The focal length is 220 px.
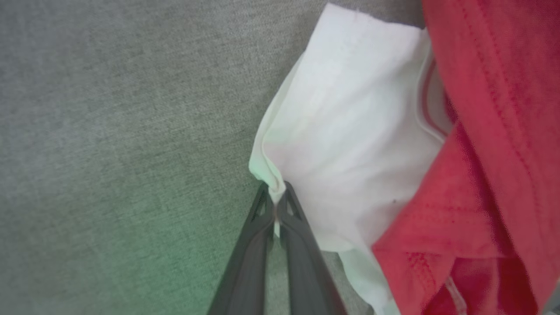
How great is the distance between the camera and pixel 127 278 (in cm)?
9.6

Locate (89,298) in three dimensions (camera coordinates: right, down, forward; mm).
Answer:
(-87, 68, 95)

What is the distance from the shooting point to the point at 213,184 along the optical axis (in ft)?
0.31

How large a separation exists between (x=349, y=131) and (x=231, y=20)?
7.1 centimetres

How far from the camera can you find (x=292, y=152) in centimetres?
9.4

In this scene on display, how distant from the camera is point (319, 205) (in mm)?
95

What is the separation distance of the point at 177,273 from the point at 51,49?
0.11 meters

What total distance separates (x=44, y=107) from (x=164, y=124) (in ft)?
0.17

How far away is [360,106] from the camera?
0.09m

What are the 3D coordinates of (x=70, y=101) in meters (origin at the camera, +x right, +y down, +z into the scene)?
(-0.087, -0.021, 0.088)

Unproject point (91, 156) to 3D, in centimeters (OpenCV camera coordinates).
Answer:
(-7.9, 0.2, 9.0)

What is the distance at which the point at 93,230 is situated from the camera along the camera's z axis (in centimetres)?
9.2

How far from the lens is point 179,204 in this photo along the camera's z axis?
94mm

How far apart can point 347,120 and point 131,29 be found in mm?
100

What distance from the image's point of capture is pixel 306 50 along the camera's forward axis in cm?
9.0

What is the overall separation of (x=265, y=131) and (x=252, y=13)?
0.05m

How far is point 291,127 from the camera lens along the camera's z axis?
93 millimetres

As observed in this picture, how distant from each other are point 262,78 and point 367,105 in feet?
0.15
